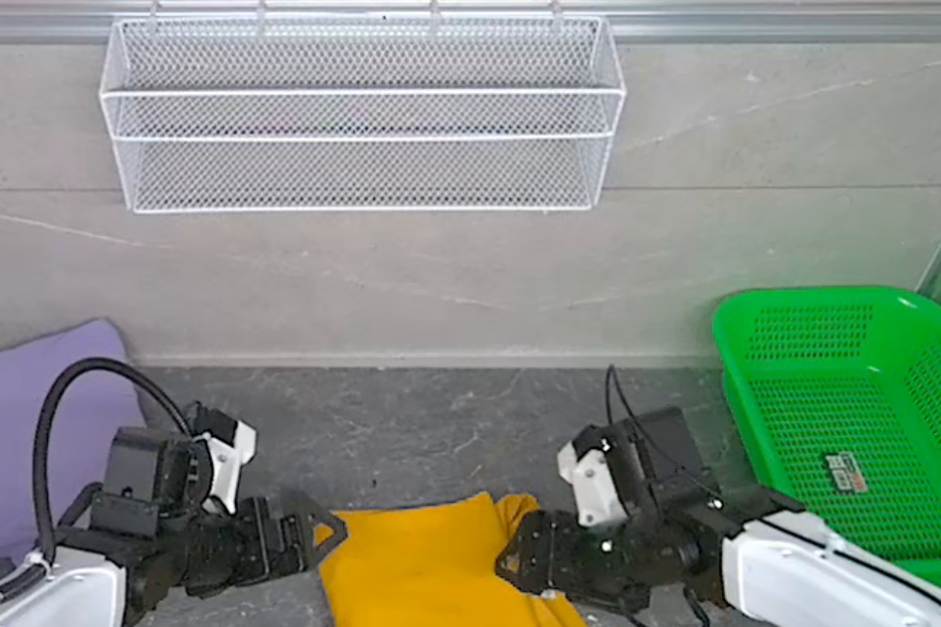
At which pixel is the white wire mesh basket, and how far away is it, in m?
(191, 126), 0.900 m
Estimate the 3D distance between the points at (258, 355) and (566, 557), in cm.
53.2
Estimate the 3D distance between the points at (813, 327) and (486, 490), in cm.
43.2
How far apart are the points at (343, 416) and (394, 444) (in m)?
0.068
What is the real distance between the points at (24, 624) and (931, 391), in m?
1.009
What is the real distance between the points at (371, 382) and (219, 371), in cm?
17.5
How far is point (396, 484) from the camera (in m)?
1.122
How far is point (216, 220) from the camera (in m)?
1.112
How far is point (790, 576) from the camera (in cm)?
62.2
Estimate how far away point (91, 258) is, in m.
1.147
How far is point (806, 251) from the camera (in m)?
1.150
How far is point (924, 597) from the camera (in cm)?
56.4
